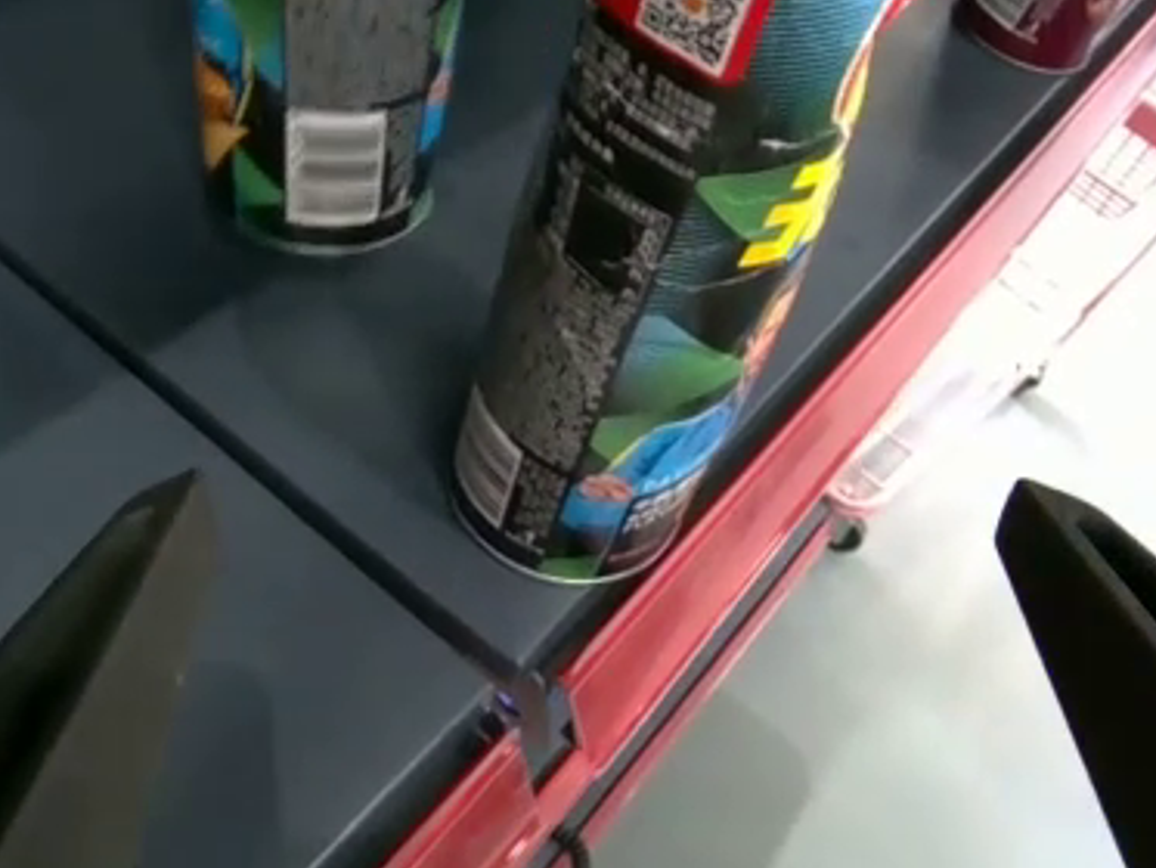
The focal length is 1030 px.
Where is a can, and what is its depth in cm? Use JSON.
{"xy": [686, 172], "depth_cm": 16.6}
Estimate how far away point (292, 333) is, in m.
0.300
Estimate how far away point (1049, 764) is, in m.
1.389
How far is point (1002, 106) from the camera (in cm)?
43.5
